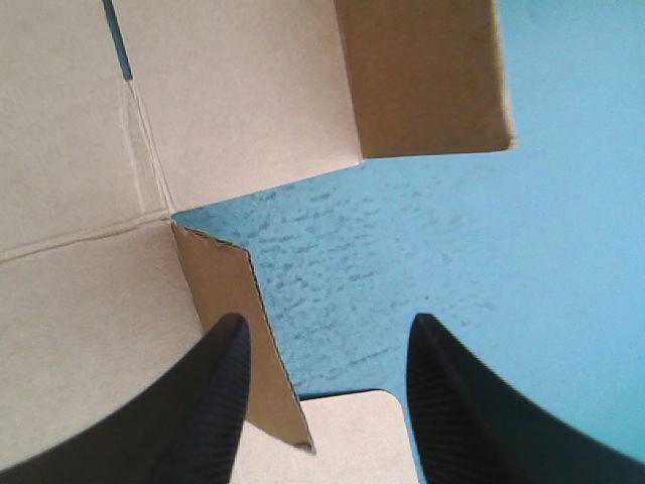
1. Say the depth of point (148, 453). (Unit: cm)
Around 6.6 centimetres
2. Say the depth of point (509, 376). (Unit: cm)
Around 32.1 centimetres
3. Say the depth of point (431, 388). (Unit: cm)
Around 9.9 centimetres
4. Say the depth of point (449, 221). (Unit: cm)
Around 28.7 centimetres
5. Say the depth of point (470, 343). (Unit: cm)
Around 30.4 centimetres
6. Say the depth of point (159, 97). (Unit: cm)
Around 21.7 centimetres
